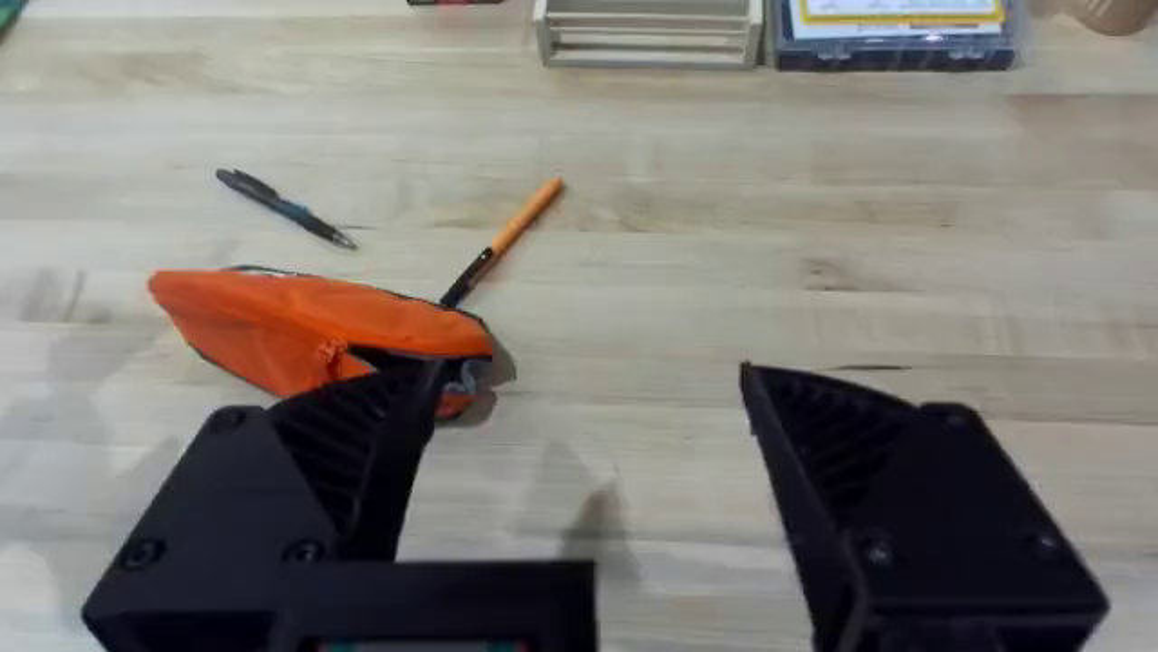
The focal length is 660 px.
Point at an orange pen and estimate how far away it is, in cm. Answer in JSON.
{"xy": [540, 200], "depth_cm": 51.8}
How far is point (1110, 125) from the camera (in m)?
0.523
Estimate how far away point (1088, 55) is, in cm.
55.1
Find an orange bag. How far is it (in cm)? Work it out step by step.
Position in the image: (299, 332)
Endpoints: (171, 316), (476, 365)
Span in the image = sqrt((476 - 171)^2 + (365 - 316)^2) = 309 px
True span: about 20.6 cm
Depth = focal length * true span / span in the image = 660 * 20.6 / 309 = 44.0 cm
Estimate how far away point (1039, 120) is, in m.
0.529
